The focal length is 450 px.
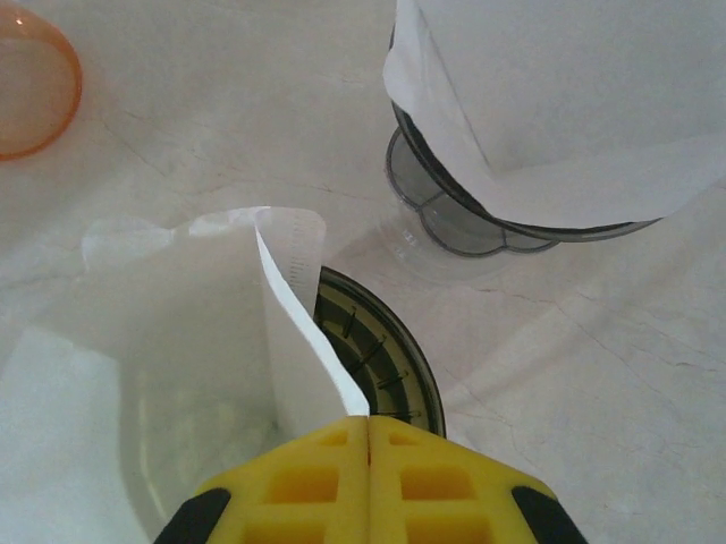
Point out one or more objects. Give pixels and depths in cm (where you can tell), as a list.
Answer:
- orange dish (28, 85): 31.1 cm
- coffee filter (216, 317)

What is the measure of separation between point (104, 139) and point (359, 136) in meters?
0.177

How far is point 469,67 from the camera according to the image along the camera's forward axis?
15.8 cm

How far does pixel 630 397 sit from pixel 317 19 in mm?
338

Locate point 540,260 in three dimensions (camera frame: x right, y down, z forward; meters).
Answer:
(0.124, -0.009, 0.301)

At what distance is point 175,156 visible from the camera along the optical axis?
30.6cm

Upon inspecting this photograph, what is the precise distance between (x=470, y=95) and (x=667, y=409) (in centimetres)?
25.7

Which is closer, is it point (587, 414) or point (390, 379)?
point (390, 379)

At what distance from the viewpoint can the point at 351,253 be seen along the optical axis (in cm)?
30.1

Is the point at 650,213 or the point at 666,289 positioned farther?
the point at 666,289

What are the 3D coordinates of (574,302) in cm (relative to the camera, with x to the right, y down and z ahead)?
(14.6, 1.9, 29.8)

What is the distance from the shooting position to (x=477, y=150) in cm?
18.9

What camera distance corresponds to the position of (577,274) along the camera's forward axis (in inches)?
11.83

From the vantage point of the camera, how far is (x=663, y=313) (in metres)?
0.298

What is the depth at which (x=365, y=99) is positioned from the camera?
31.2cm

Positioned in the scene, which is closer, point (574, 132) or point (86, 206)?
point (574, 132)

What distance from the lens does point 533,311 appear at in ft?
0.976

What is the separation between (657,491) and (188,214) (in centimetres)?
35.8
